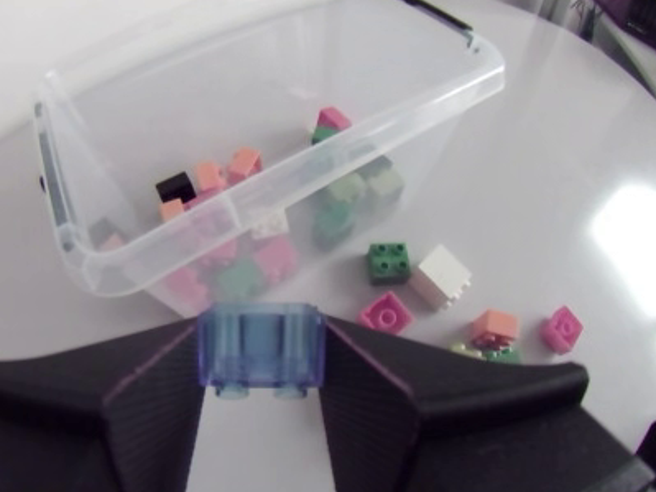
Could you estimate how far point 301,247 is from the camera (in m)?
0.264

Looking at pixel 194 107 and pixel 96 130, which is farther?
pixel 194 107

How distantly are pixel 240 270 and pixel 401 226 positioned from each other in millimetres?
178

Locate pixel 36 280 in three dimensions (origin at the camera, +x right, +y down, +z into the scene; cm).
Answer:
(-28.4, 4.0, 28.6)

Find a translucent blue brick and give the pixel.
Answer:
(262,348)

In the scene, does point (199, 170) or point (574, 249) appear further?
point (574, 249)

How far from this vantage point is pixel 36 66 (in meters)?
0.351

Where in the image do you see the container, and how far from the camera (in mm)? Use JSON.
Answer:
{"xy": [227, 22], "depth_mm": 246}

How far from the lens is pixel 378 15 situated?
269 mm

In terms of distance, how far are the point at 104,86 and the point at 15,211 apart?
243 millimetres

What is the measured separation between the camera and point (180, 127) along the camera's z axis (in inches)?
11.38

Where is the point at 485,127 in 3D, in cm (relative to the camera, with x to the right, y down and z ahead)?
(20.7, -14.5, 43.0)

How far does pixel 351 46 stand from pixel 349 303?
9.14 inches

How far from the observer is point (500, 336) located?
0.274 metres

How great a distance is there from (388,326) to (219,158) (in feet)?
0.730

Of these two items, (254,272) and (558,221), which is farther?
(558,221)

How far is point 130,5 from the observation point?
1.254ft

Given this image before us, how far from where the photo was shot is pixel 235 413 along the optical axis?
0.846ft

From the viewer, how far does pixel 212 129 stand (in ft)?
1.034
